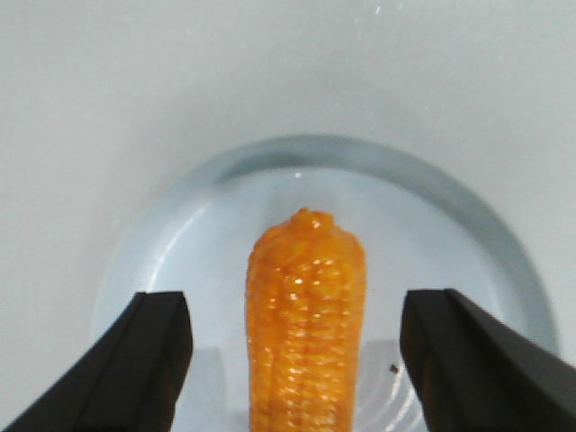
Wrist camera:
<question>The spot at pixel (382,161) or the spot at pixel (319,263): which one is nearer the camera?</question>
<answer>Looks like the spot at pixel (319,263).</answer>
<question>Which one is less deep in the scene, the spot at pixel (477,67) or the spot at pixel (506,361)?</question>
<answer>That's the spot at pixel (506,361).</answer>
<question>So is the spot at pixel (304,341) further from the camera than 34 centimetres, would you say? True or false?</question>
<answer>false</answer>
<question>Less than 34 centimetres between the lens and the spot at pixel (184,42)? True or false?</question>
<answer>true</answer>
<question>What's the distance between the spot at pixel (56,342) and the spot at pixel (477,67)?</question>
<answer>They're about 22.0 centimetres apart.</answer>
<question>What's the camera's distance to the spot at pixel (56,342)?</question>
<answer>About 21.0 centimetres from the camera.</answer>
